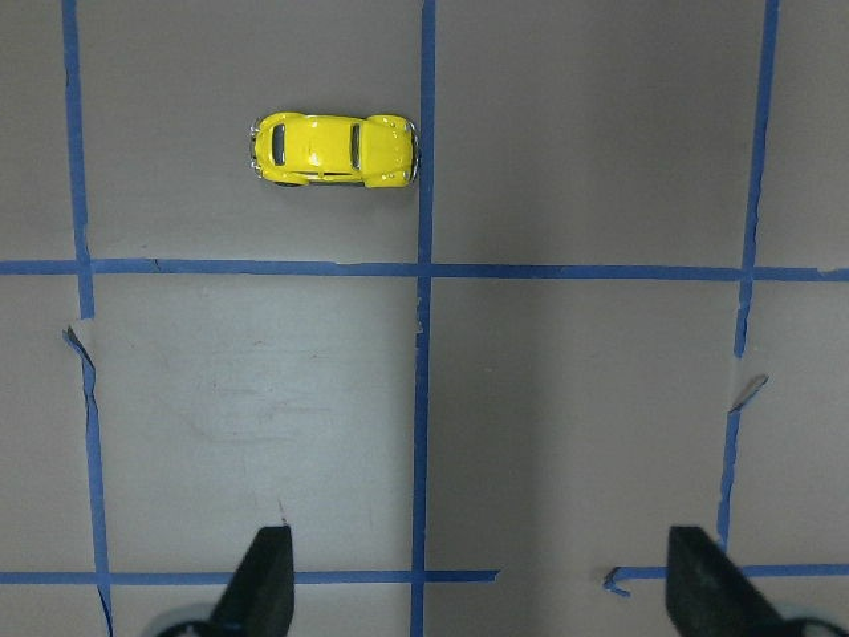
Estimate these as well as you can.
The estimate for the length of the yellow beetle car is 11.4cm.
The camera is separated from the yellow beetle car by 40.5cm.
The real-world width of the yellow beetle car is close to 4.4cm.
